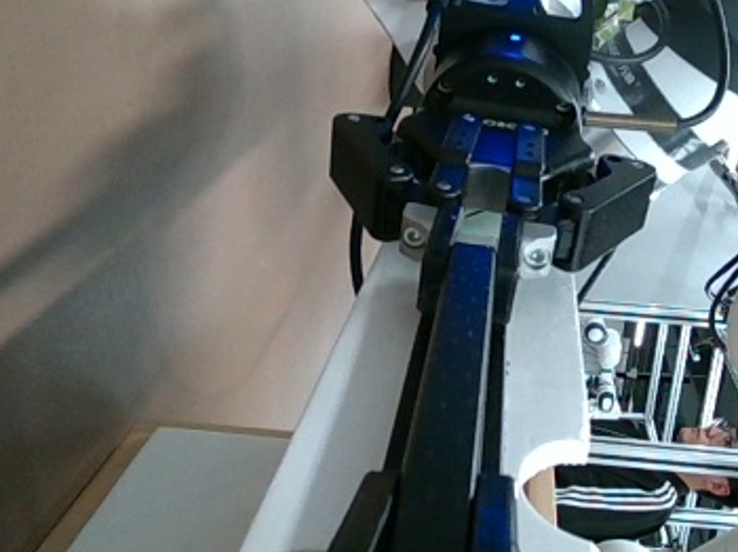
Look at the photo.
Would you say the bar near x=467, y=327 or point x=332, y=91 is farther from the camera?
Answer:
point x=332, y=91
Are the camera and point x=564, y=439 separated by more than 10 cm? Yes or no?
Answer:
yes
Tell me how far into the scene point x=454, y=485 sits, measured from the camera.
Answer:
14.5 cm
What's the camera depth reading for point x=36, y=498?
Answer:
36.1 cm
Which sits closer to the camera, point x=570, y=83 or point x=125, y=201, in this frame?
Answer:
point x=570, y=83
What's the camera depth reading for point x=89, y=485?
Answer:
40.3 cm
